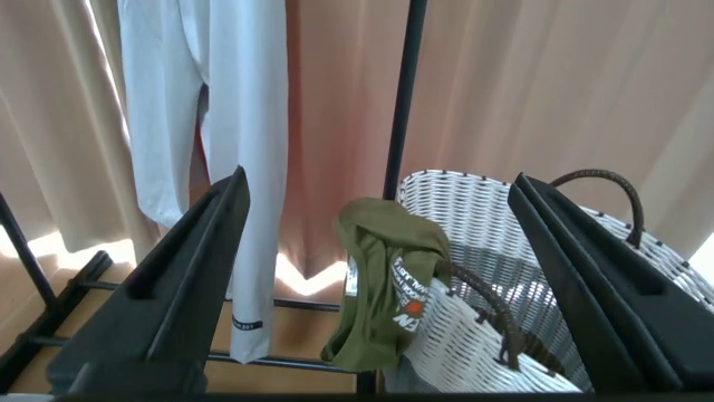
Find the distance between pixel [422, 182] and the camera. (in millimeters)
709
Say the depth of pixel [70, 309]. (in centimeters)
84
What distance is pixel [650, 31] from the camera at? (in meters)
0.69
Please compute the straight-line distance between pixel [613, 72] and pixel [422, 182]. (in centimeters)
49
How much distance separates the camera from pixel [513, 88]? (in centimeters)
78
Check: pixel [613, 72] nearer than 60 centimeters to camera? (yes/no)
No
